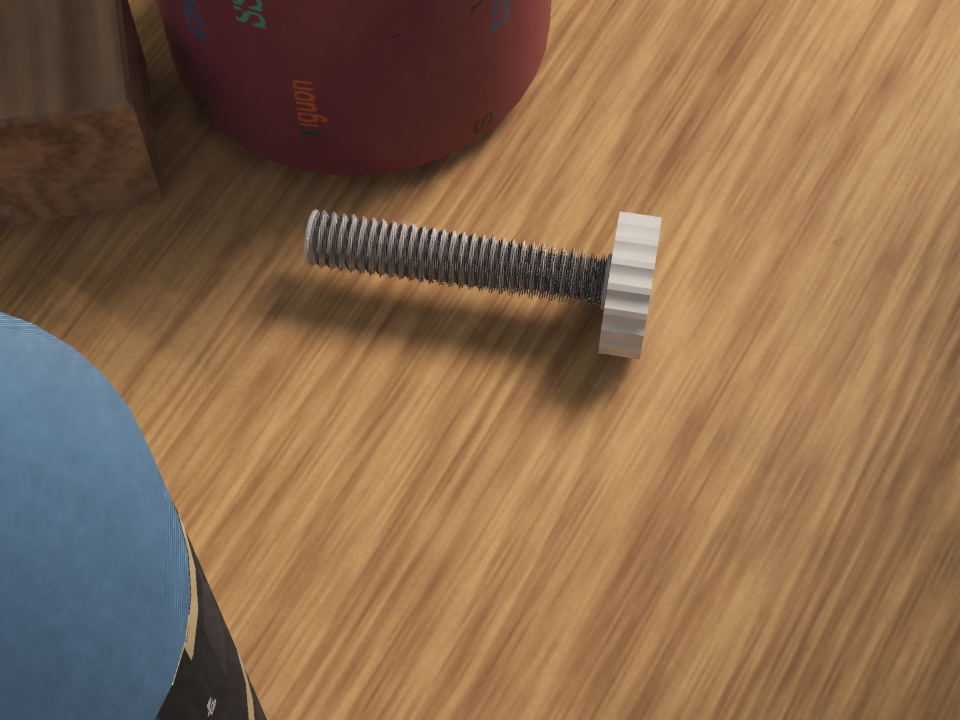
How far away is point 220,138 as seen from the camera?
0.379 metres

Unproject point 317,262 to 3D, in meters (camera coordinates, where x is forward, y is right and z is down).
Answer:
(0.348, -0.033, -0.020)

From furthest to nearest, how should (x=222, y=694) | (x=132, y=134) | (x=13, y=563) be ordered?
(x=132, y=134) → (x=222, y=694) → (x=13, y=563)

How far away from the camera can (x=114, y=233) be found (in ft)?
1.207

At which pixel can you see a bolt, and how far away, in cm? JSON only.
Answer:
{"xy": [503, 266], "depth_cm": 34.4}

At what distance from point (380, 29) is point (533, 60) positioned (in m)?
0.056

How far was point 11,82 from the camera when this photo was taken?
1.116 ft

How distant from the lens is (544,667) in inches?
12.78

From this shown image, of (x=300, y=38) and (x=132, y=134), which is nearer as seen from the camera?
(x=300, y=38)

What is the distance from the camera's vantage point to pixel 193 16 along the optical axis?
337 millimetres

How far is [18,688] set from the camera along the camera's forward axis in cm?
17.4

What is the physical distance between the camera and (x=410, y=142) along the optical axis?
1.179 ft

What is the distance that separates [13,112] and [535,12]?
10.7 cm

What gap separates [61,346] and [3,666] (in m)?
0.042

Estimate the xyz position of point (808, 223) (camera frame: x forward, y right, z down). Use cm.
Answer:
(36.8, 7.0, -2.9)

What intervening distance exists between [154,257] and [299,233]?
3.1 cm

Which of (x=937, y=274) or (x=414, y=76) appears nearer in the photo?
(x=414, y=76)

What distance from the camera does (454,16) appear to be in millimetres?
329
